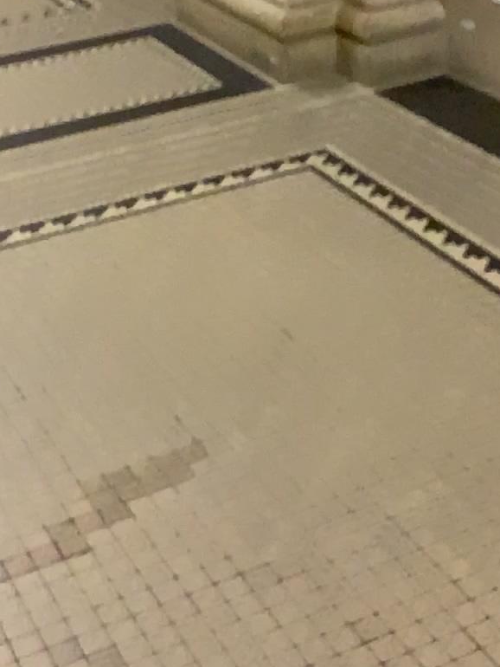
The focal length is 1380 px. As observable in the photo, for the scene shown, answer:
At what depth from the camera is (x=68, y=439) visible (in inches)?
96.7

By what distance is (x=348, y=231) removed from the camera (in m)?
3.11

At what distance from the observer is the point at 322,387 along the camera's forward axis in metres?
2.54

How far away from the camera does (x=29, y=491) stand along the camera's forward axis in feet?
7.66

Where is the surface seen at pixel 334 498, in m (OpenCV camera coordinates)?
(0.14, 0.26, 2.26)

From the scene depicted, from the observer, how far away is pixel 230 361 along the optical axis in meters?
2.65

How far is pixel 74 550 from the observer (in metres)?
2.20

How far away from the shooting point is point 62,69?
13.9 ft

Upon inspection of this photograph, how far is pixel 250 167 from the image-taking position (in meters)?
3.48

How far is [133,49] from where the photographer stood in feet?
14.1

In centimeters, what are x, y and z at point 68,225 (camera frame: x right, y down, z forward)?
(-43, -25, 326)
